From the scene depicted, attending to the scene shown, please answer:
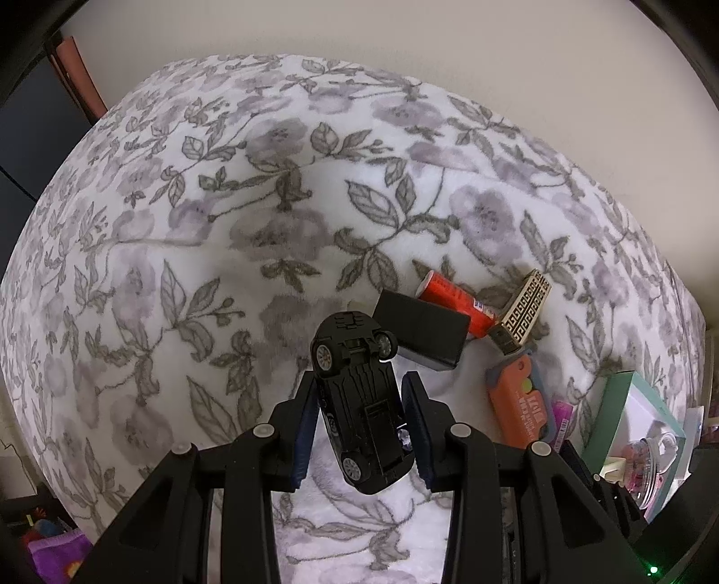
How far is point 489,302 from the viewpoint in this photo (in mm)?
185

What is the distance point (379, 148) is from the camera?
0.723ft

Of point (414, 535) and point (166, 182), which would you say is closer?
point (414, 535)

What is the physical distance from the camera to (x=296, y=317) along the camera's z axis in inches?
7.02

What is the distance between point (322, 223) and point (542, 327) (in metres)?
0.187

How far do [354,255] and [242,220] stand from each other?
95mm

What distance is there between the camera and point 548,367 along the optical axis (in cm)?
17.4

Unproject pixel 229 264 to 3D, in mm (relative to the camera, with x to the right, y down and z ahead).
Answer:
(-94, -32, 184)

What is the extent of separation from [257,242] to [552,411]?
24.7 cm

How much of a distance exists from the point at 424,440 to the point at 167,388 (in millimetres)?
181

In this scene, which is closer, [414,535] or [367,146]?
[414,535]

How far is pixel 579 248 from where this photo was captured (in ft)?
0.658

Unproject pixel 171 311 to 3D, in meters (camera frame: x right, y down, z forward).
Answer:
(-0.141, 0.002, 0.175)

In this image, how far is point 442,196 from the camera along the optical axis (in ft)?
0.673

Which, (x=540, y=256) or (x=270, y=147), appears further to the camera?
(x=270, y=147)

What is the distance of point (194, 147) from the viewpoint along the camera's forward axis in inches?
8.71

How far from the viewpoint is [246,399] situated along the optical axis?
16.3cm
